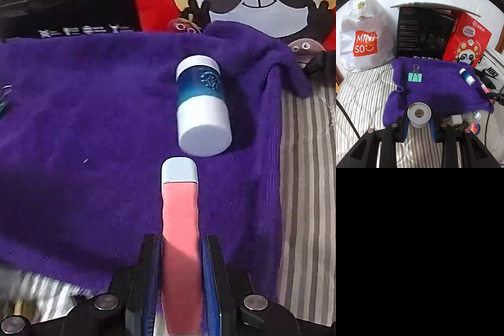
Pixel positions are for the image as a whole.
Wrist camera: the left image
<question>Could you estimate how far the blue-and-white bottle located at [202, 106] is from the camera? Use m. Number only.</question>
<answer>0.198</answer>
<question>Could a parallel gripper set to 0.08 m close around the blue-and-white bottle located at [202, 106]? Return a boolean.</question>
<answer>true</answer>
<question>Tell me the distance between the camera and the pale cap located at [180, 170]. Use m. Number only.</question>
<answer>0.137</answer>
